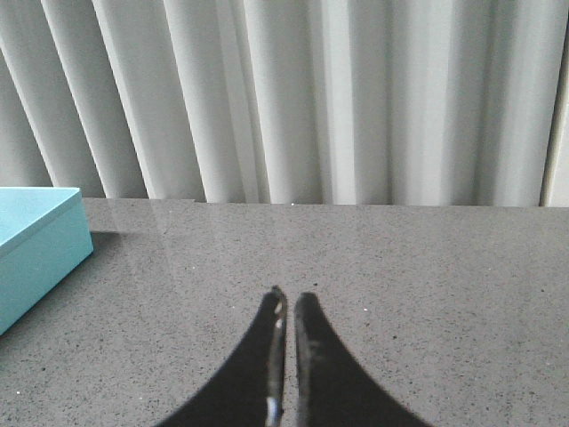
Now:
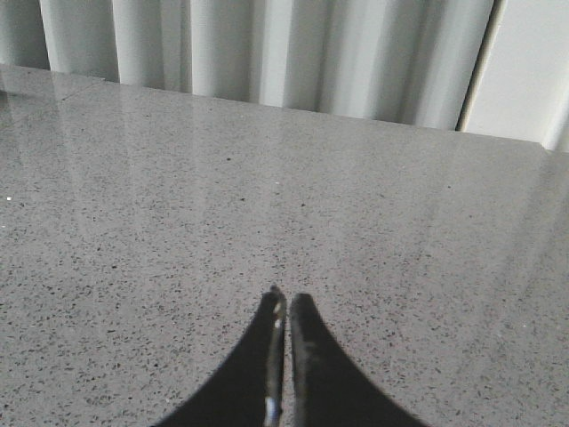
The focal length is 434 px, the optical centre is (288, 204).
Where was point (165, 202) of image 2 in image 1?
hidden
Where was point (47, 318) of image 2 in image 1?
out of view
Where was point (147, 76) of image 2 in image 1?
[229, 194]
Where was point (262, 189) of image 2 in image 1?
[352, 321]
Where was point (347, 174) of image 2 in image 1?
[432, 290]
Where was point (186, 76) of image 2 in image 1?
[264, 190]
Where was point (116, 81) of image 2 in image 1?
[203, 201]
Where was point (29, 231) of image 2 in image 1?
[160, 403]
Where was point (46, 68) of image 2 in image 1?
[145, 197]
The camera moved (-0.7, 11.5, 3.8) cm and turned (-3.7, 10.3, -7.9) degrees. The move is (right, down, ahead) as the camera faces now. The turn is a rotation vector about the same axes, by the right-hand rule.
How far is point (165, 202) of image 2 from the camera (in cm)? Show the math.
Match in image 1: hidden, so can't triangulate
Estimated depth ≈ 41.0 cm
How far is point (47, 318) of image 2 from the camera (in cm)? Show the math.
Match in image 1: out of view, so can't triangulate
Estimated depth ≈ 28.1 cm
